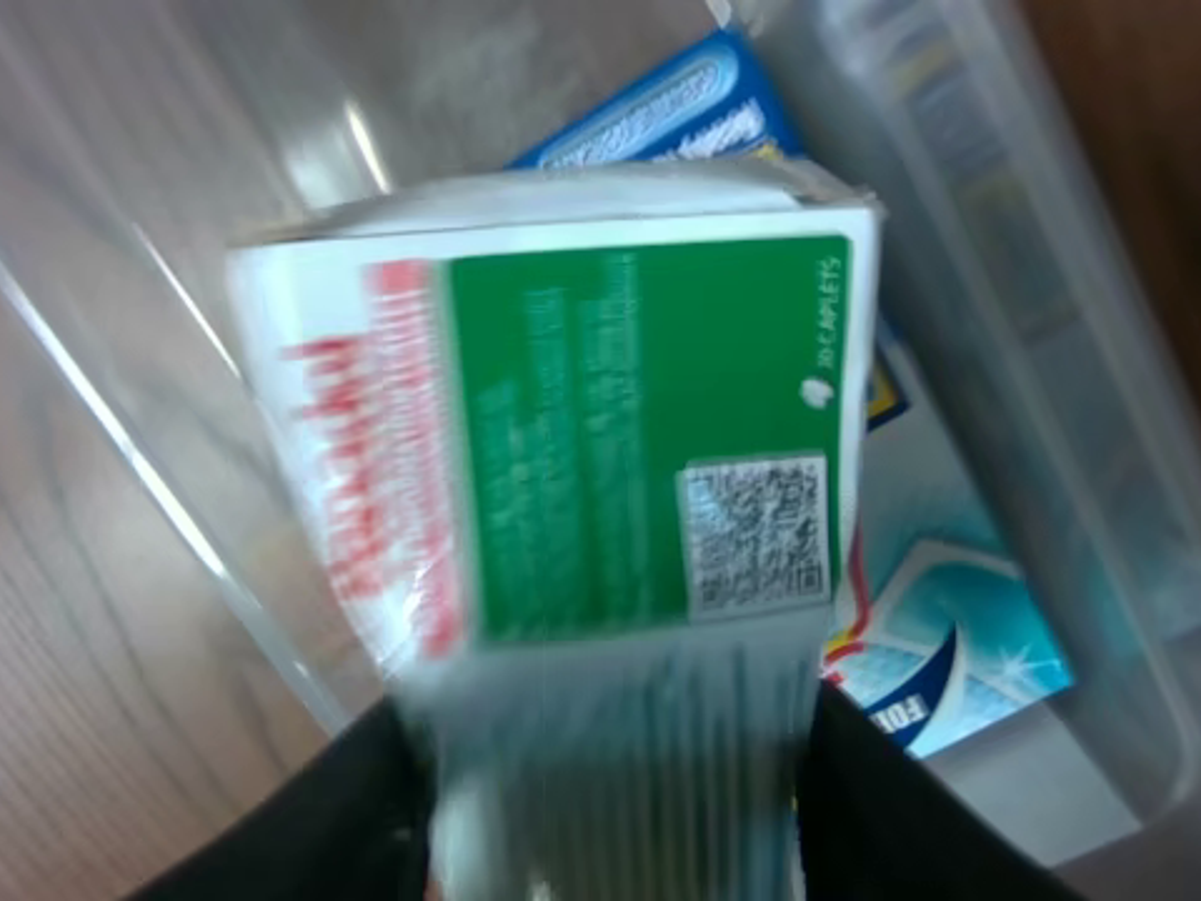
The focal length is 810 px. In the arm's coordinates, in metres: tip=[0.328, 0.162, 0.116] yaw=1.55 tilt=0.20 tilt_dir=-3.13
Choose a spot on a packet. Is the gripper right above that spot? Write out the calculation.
Packet: at (559, 349)
Where the gripper would land: (614, 745)
Error right in the picture ≈ -0.005 m
Error up in the picture ≈ 0.048 m
Picture right, in the arm's axes = (cos(yaw), sin(yaw)) = (cos(1.55), sin(1.55)) = (0.021, 1.000)
Picture up, in the arm's axes = (-sin(yaw), cos(yaw)) = (-1.000, 0.021)
Move = error right * picture right + error up * picture up = -0.005 * (0.021, 1.000) + 0.048 * (-1.000, 0.021) = (-0.048, -0.004) m
Goal = tip + move = (0.328, 0.162) + (-0.048, -0.004) = (0.280, 0.158) m
Length of the move = sqrt((-0.048)^2 + (-0.004)^2) = 0.048 m
Lined up (within 0.02 m)? 0.048 >= 0.02, so no
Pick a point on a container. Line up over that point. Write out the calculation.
Container: at (108, 128)
Where the gripper would land: (614, 745)
Error right in the picture ≈ -0.130 m
Error up in the picture ≈ 0.087 m
Picture right, in the arm's axes = (cos(yaw), sin(yaw)) = (cos(1.55), sin(1.55)) = (0.021, 1.000)
Picture up, in the arm's axes = (-sin(yaw), cos(yaw)) = (-1.000, 0.021)
Move = error right * picture right + error up * picture up = -0.130 * (0.021, 1.000) + 0.087 * (-1.000, 0.021) = (-0.090, -0.128) m
Goal = tip + move = (0.328, 0.162) + (-0.090, -0.128) = (0.238, 0.034) m
Length of the move = sqrt((-0.090)^2 + (-0.128)^2) = 0.156 m
Lined up to begin with (within 0.02 m)? 0.156 >= 0.02, so no
